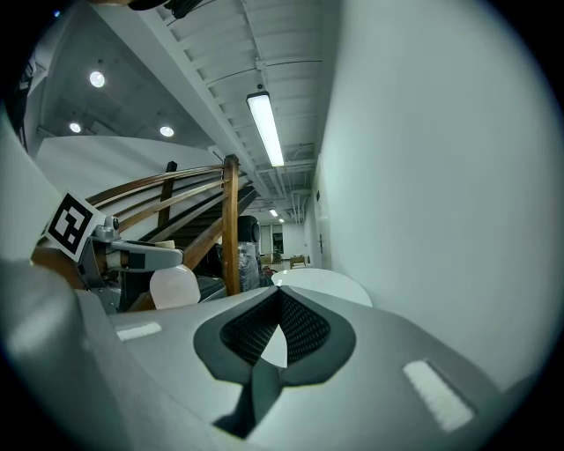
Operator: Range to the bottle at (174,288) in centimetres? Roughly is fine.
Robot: 13
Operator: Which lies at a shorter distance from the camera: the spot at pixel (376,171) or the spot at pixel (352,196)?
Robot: spot at pixel (376,171)
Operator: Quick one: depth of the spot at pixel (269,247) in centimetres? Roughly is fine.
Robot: 432
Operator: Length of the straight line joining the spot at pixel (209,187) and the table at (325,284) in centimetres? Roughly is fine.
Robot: 132
